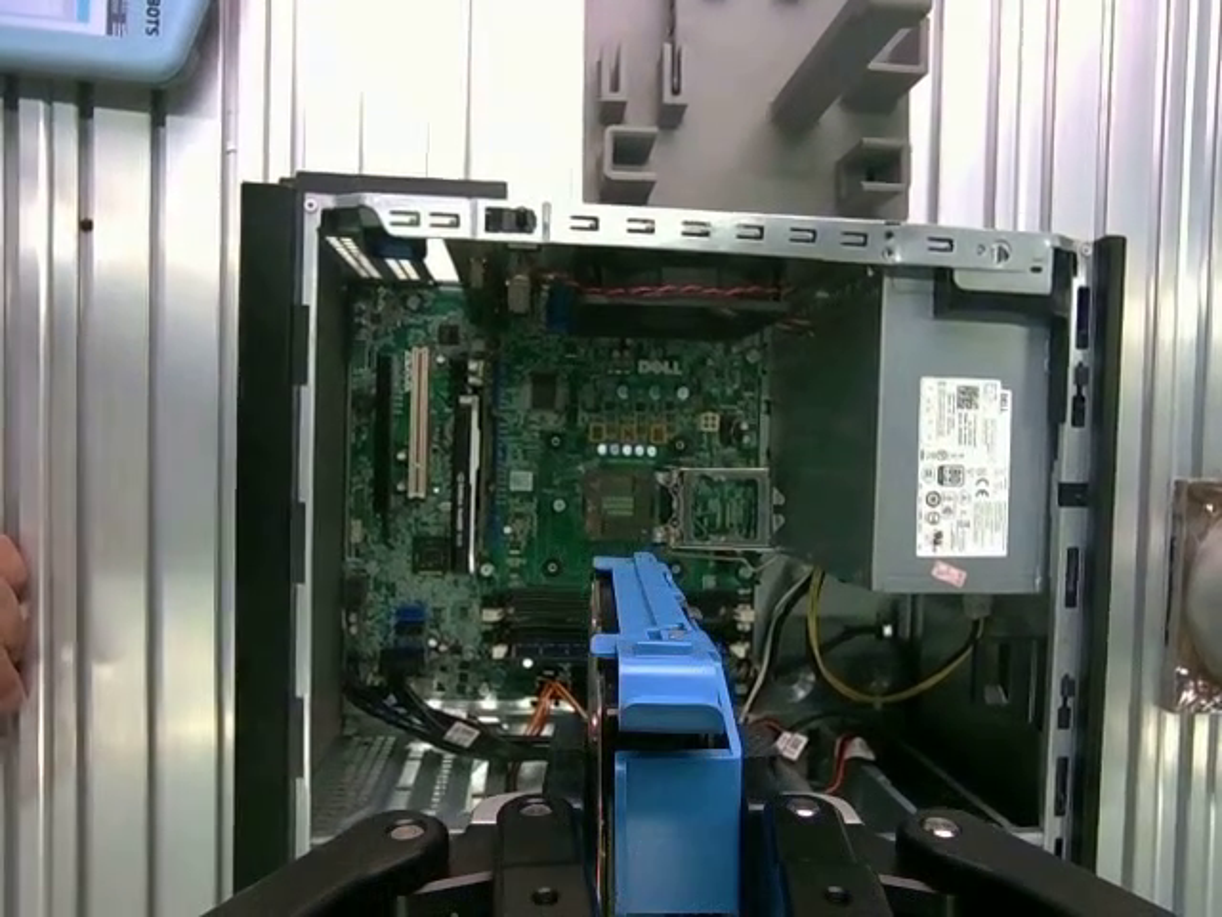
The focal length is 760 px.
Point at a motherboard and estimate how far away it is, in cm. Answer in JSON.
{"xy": [520, 447], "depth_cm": 45.0}
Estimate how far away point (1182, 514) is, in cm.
51.0
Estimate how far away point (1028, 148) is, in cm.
49.7
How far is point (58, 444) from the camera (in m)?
0.441
